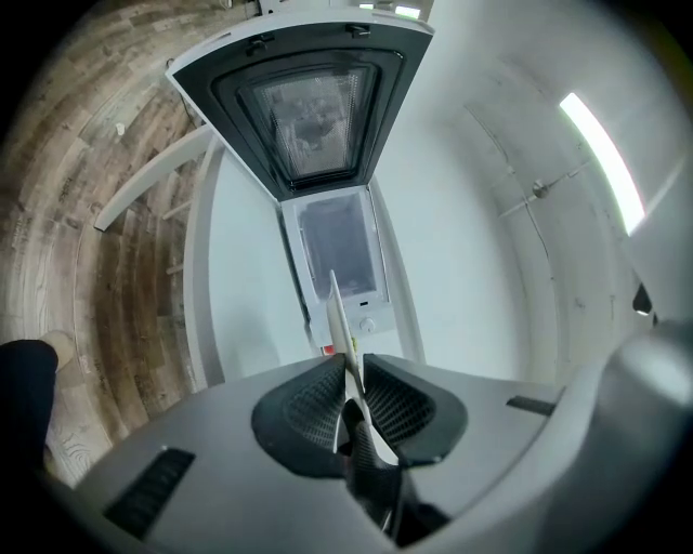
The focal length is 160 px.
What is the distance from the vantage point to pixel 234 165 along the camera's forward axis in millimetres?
198

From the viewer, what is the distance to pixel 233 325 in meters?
0.154

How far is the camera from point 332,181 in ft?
1.133

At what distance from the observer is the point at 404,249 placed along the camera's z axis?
1460 millimetres

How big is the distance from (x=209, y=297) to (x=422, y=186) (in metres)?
1.976

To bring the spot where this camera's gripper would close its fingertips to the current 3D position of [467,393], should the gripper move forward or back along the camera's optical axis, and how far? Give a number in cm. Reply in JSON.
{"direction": "back", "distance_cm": 5.8}

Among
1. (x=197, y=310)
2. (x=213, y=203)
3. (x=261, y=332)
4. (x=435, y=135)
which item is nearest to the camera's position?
(x=197, y=310)

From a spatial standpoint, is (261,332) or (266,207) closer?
(261,332)

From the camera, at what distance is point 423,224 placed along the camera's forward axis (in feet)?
4.903

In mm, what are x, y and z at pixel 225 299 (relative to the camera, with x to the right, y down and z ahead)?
(-133, 24, 153)

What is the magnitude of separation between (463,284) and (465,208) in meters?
0.875

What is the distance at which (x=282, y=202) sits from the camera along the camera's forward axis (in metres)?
0.382

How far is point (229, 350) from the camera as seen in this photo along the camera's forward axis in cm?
13.6

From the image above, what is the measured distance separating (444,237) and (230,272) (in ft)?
5.812

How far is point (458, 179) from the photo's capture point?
1590 mm

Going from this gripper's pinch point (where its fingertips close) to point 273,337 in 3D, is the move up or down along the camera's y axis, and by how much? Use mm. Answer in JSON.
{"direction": "down", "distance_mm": 45}

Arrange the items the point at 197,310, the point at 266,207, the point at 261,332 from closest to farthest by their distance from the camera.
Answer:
the point at 197,310 → the point at 261,332 → the point at 266,207

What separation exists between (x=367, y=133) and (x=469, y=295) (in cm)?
176.4

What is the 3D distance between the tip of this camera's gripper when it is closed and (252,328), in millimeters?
157

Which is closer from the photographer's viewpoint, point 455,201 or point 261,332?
point 261,332

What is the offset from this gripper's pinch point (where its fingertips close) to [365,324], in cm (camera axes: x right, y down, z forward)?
(4.0, 7.7, 33.2)

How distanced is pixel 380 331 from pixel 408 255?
1.158m

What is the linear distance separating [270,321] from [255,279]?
0.073 meters

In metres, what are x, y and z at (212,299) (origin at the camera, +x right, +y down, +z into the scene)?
(-0.132, 0.021, 0.132)

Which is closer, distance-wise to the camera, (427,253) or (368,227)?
(368,227)

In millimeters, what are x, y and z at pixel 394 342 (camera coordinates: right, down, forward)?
(439, 614, 1448)

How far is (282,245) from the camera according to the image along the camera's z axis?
406 mm
